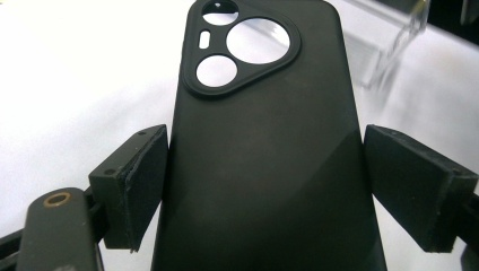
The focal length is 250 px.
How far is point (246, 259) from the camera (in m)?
0.072
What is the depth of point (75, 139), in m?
0.172
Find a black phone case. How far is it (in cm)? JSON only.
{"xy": [268, 207], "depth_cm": 7.7}
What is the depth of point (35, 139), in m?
0.167
